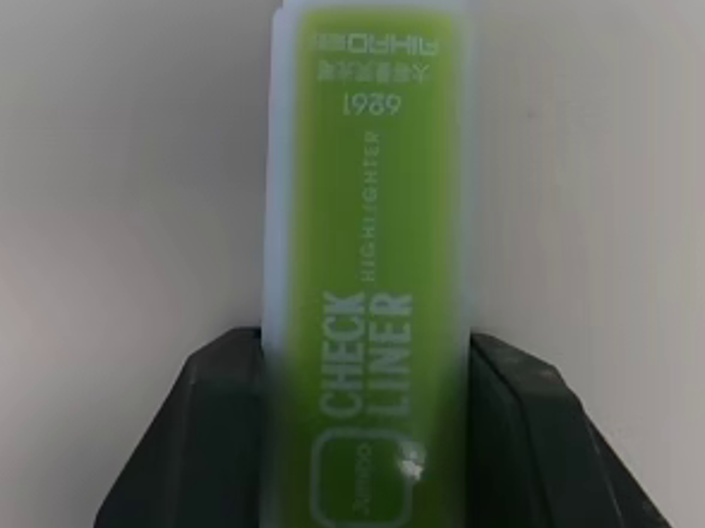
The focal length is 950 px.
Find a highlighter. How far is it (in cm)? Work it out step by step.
Pixel: (370, 279)
Edge pixels: (267, 352), (466, 352)
Size in pixels = 466 - 267 = 199 px
Real size: about 2.2 cm
Distance from the camera = focal length * real size / size in pixels = 950 * 2.2 / 199 = 10.5 cm
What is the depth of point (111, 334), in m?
0.120
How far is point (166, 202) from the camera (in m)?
0.121
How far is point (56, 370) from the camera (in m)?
0.119
